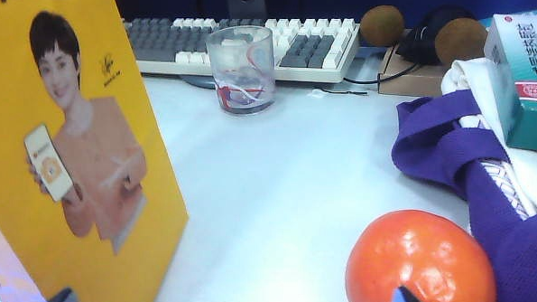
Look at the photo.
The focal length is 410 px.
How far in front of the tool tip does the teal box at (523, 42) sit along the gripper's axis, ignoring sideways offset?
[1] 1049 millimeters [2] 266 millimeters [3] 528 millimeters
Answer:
2
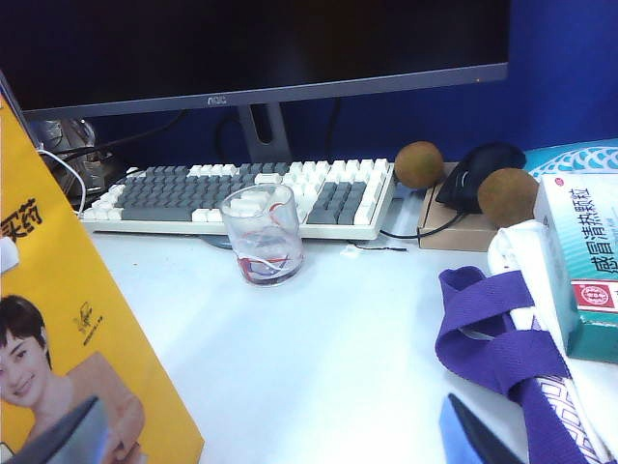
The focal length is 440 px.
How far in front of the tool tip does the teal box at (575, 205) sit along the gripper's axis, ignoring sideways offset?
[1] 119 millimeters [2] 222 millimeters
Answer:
2
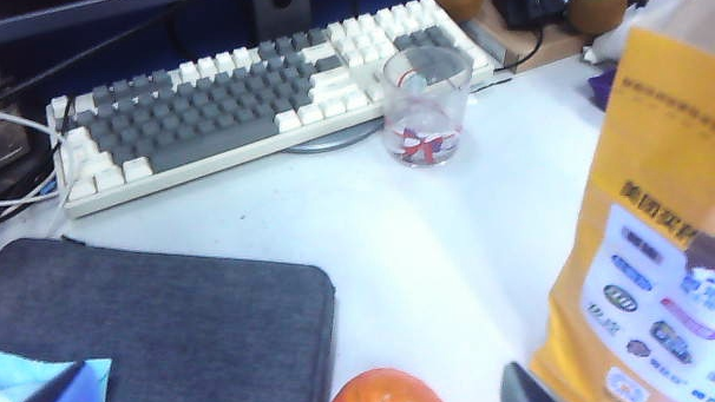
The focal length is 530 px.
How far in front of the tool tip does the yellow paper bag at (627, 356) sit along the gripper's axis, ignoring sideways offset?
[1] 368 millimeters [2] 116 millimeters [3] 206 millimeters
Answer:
2
